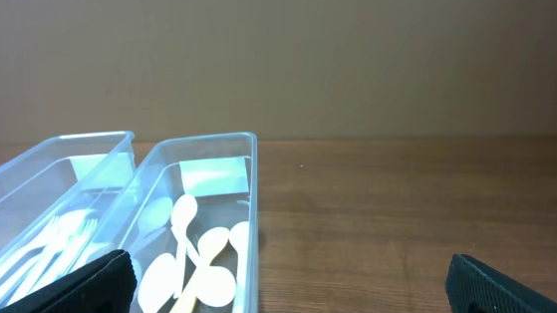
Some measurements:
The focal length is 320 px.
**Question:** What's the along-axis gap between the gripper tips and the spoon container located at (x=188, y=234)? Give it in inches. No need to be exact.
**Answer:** 9 inches

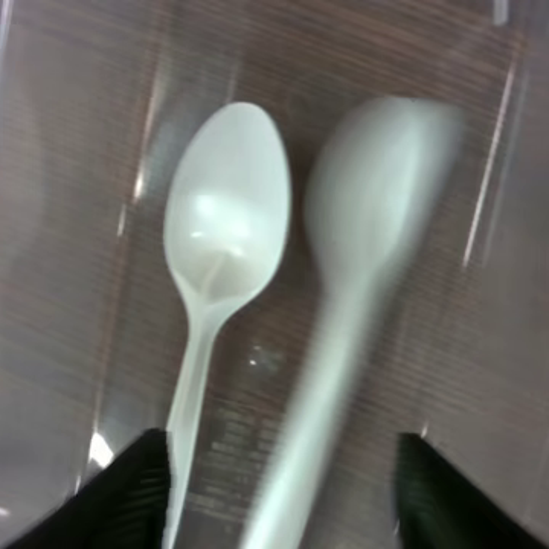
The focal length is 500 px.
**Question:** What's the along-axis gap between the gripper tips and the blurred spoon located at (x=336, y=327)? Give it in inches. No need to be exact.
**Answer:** 3 inches

